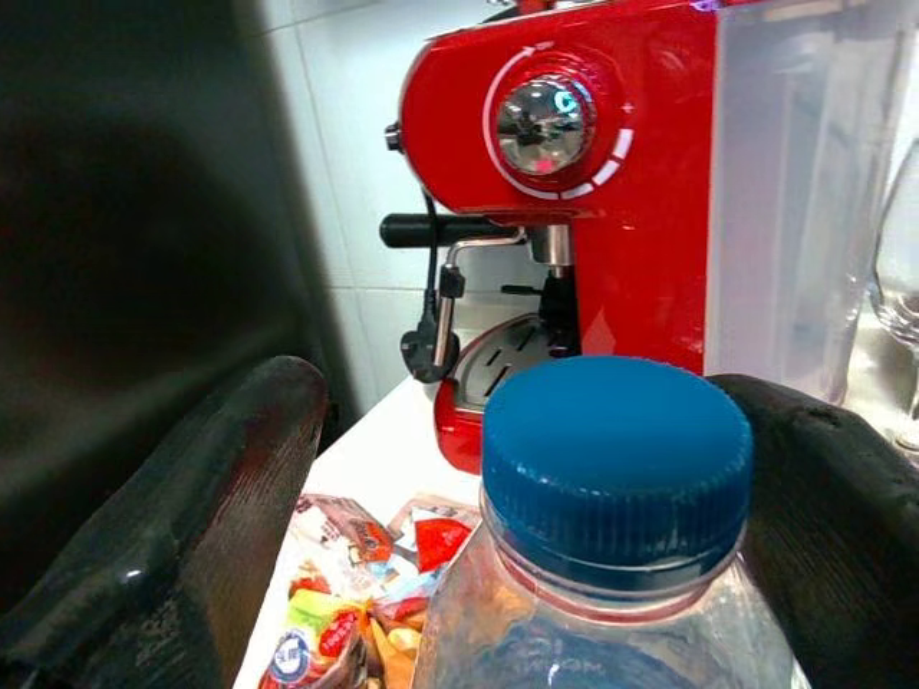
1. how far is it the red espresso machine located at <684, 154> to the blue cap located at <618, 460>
distance from the red espresso machine located at <684, 154> to the blue cap located at <618, 460> is roughly 222 mm
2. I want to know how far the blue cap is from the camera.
The range from the camera to the blue cap is 62 mm.
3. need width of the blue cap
The width across the blue cap works out to 30 mm.
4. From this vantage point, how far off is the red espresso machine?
Looking through the camera, the red espresso machine is about 247 mm away.
